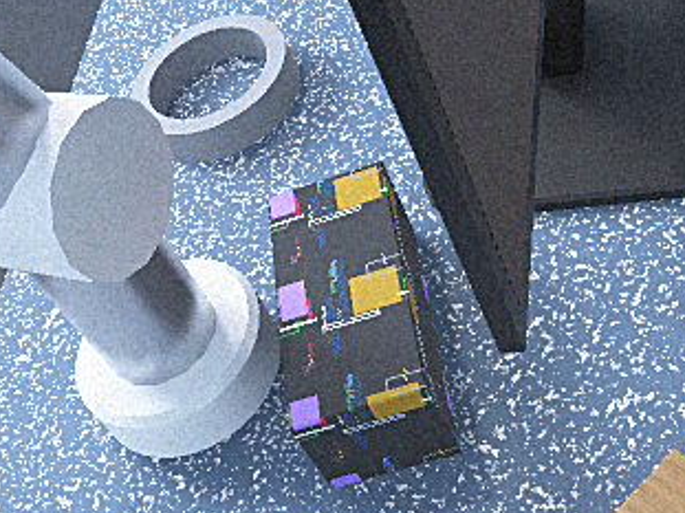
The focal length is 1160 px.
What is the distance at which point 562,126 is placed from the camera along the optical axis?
57.5 cm

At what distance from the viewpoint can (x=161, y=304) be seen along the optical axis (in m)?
0.498

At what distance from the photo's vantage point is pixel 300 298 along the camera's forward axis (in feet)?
1.658

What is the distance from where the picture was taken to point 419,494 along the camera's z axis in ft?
1.604

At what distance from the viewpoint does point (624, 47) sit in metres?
0.594

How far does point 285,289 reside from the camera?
51.1 centimetres

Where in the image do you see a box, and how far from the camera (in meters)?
(357, 329), 0.484 meters

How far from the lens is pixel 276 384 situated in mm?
549
